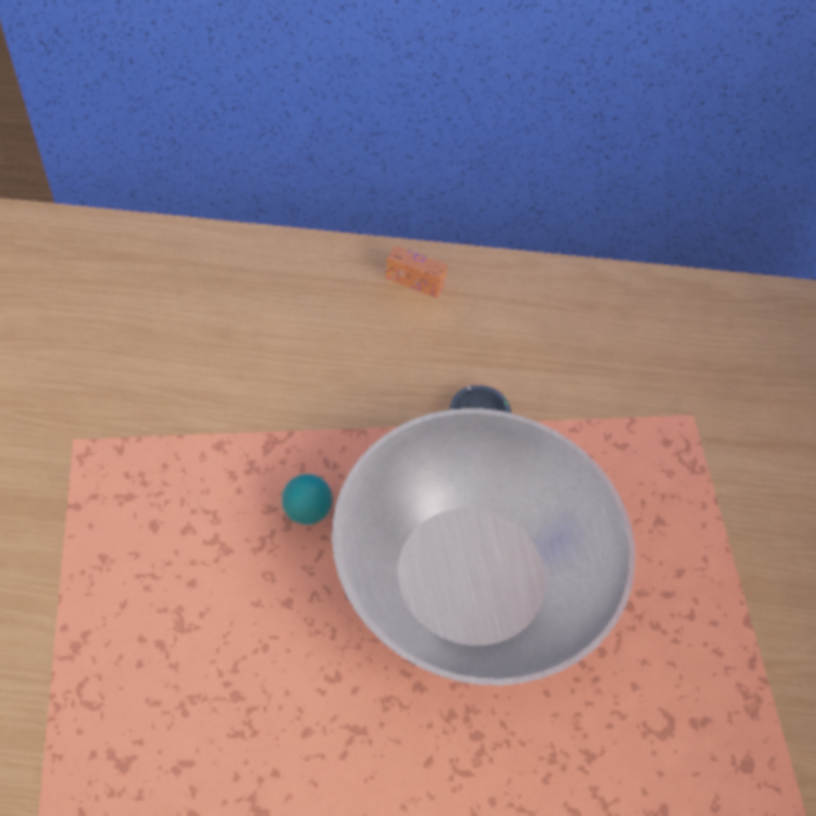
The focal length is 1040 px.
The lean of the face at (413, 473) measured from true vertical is 38°.
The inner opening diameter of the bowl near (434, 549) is 8 in.
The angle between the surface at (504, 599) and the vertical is 90°.
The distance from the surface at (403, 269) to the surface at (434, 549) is 10 in.
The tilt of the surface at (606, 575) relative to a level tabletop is 58°.
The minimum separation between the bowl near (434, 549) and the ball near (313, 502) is 1 in.
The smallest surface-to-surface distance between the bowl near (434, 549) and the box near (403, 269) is 7 in.
